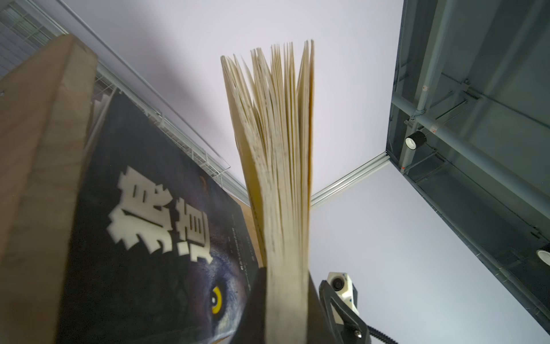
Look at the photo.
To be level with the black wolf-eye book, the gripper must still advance 0.021m.
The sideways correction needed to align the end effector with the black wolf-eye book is 0.070m to the left.
